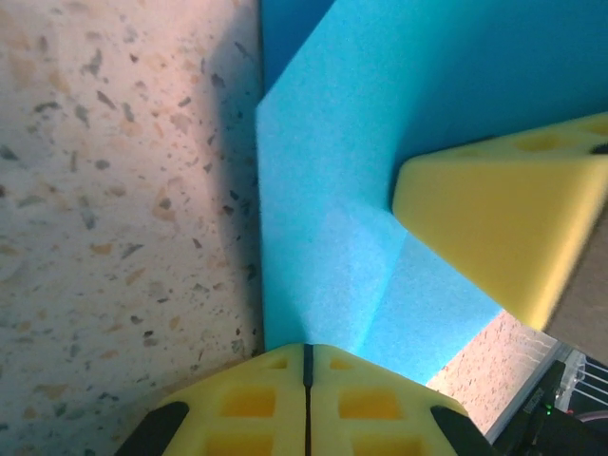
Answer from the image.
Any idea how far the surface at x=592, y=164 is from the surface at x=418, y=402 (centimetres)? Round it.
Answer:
5 cm
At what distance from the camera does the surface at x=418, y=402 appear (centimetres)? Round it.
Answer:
6 cm
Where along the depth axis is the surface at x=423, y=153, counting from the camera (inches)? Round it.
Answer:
4 in
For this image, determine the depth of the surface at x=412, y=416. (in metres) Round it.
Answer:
0.06 m
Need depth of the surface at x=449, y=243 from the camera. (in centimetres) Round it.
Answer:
8 cm
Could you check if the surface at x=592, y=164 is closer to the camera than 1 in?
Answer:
no
